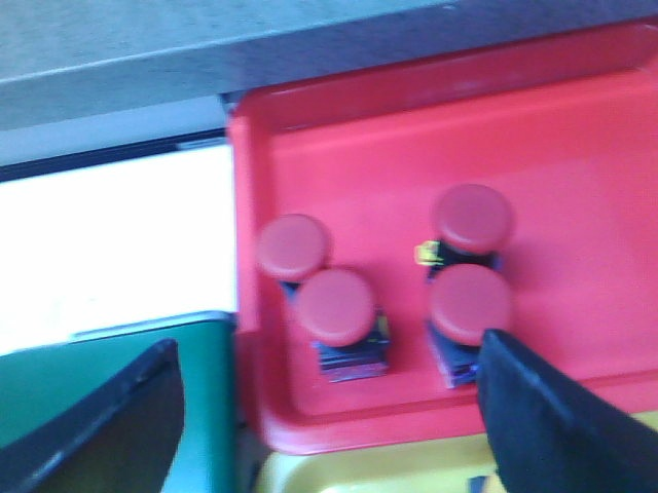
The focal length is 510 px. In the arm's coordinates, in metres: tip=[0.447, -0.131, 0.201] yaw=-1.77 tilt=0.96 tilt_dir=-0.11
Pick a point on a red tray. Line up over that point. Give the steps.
Red tray: at (547, 120)
Spot straight below the gripper: (387, 487)
Error right in the picture ≈ 0.134 m
Error up in the picture ≈ 0.232 m
Picture right, in the arm's axes = (cos(yaw), sin(yaw)) = (cos(-1.77), sin(-1.77)) = (-0.198, -0.980)
Picture up, in the arm's axes = (-sin(yaw), cos(yaw)) = (0.980, -0.198)
Move = error right × picture right + error up × picture up = 0.134 × (-0.198, -0.980) + 0.232 × (0.980, -0.198) = (0.201, -0.177) m
New position = tip + move = (0.447, -0.131) + (0.201, -0.177) = (0.648, -0.308) m
Distance to move = √(0.201² + (-0.177)²) = 0.268 m
Lined up before the move (within 0.02 m)? 0.268 ≥ 0.02, so no
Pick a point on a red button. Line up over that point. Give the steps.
Red button: at (469, 293)
Spot straight below the gripper: (387, 487)
Error right in the picture ≈ 0.047 m
Error up in the picture ≈ 0.066 m
Picture right, in the arm's axes = (cos(yaw), sin(yaw)) = (cos(-1.77), sin(-1.77)) = (-0.198, -0.980)
Picture up, in the arm's axes = (-sin(yaw), cos(yaw)) = (0.980, -0.198)
Move = error right × picture right + error up × picture up = 0.047 × (-0.198, -0.980) + 0.066 × (0.980, -0.198) = (0.055, -0.059) m
New position = tip + move = (0.447, -0.131) + (0.055, -0.059) = (0.502, -0.190) m
Distance to move = √(0.055² + (-0.059)²) = 0.081 m
Lined up before the move (within 0.02 m)? 0.081 ≥ 0.02, so no
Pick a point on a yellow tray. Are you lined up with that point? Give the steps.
Yellow tray: at (433, 466)
Spot straight below the gripper: (387, 487)
Error right in the picture ≈ 0.024 m
Error up in the picture ≈ 0.008 m
Picture right, in the arm's axes = (cos(yaw), sin(yaw)) = (cos(-1.77), sin(-1.77)) = (-0.198, -0.980)
Picture up, in the arm's axes = (-sin(yaw), cos(yaw)) = (0.980, -0.198)
Move = error right × picture right + error up × picture up = 0.024 × (-0.198, -0.980) + 0.008 × (0.980, -0.198) = (0.003, -0.025) m
New position = tip + move = (0.447, -0.131) + (0.003, -0.025) = (0.450, -0.156) m
Distance to move = √(0.003² + (-0.025)²) = 0.025 m
Lined up (within 0.02 m)? 0.025 ≥ 0.02, so no
